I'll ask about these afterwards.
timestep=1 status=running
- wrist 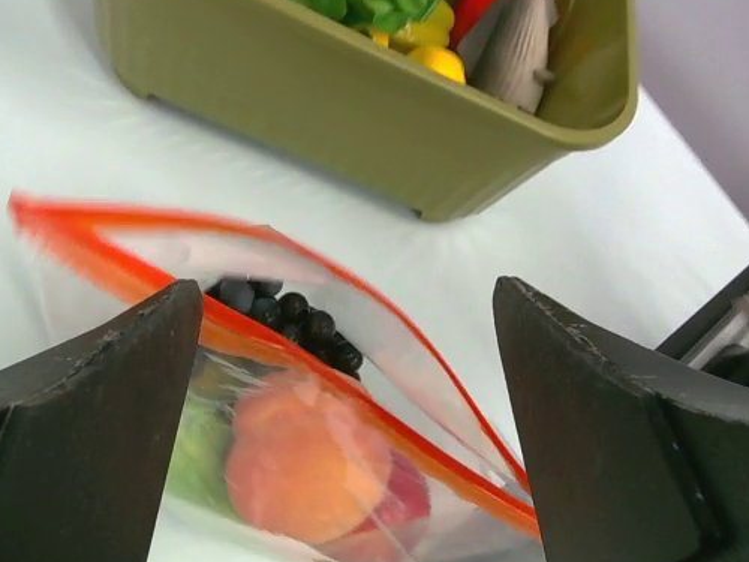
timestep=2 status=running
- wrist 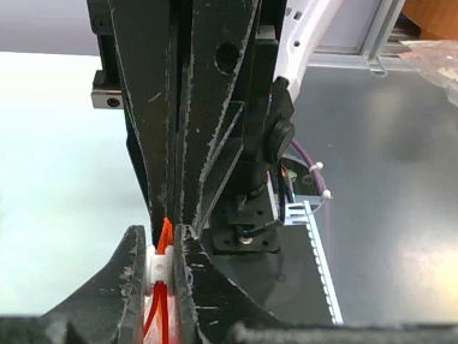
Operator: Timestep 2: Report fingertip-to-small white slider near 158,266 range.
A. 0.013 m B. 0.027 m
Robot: A
